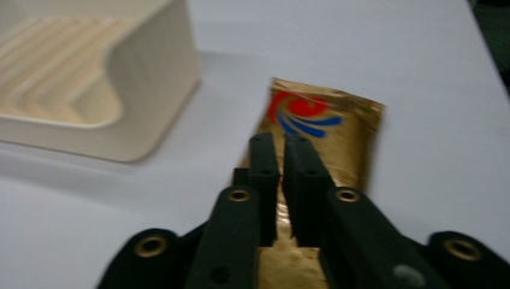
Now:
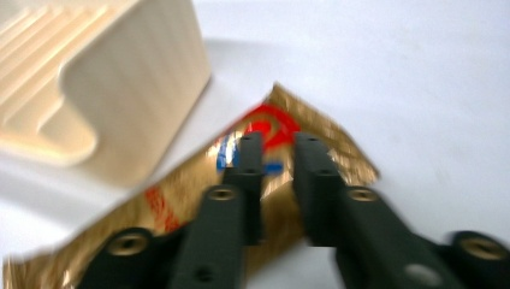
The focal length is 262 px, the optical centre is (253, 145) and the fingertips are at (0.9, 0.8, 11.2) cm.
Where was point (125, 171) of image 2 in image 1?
[134, 144]
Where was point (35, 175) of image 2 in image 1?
[39, 158]
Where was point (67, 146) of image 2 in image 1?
[89, 120]
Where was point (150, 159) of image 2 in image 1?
[151, 140]
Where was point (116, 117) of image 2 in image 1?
[135, 95]
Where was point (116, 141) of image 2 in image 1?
[133, 114]
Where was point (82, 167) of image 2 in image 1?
[104, 132]
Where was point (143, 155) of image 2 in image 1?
[148, 134]
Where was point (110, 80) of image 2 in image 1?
[134, 65]
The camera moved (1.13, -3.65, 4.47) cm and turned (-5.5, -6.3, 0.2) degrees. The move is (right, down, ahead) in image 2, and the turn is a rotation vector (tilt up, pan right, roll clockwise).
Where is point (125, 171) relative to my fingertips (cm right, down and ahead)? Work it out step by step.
Match in image 1: (134, 144)
Lens distortion: small
With the camera's turn undone = (134, 144) rotated by (5.5, 6.3, -0.2) degrees = (167, 120)
Shift in y = 120 - 171 = -51 px
Pixels from centre = 120 - 145 = -25 px
Depth = (focal length × move down - pixels from centre × move ahead) / shift = (262 × (-3.65) - (-25) × 4.47) / (-51) = (-956.3 - (-111.75)) / (-51) = -844.55 / (-51) = 16.6 cm
Right of the camera = (x - centre x) × depth / focal length = (125 - 253) × 16.6 / 262 = -8.1 cm
Down from the camera = (y - centre y) × depth / focal length = (171 - 145) × 16.6 / 262 = 1.6 cm
From the fingertips = (right, down, depth) - fingertips = (-8.1, 1.6, 16.6) - (0.9, 0.8, 11.2) = (-9.0, 0.8, 5.4) cm
Between the fingers? no
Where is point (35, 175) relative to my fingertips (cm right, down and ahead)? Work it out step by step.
Match in image 1: (39, 158)
Lens distortion: small
With the camera's turn undone = (39, 158) rotated by (5.5, 6.3, -0.2) degrees = (83, 133)
Shift in x = 83 - 35 = 48 px
Pixels from centre = 83 - 253 = -170 px
Depth = (focal length × move right - pixels from centre × move ahead) / shift = (262 × 1.13 - (-170) × 4.47) / 48 = (296.06 - (-759.9)) / 48 = 1055.96 / 48 = 22.0 cm
Right of the camera ≈ -18.5 cm
Down from the camera ≈ 2.6 cm
From the fingertips = (right, down, depth) - fingertips = (-18.5, 2.6, 22.0) - (0.9, 0.8, 11.2) = (-19.4, 1.8, 10.8) cm
Between the fingers? no
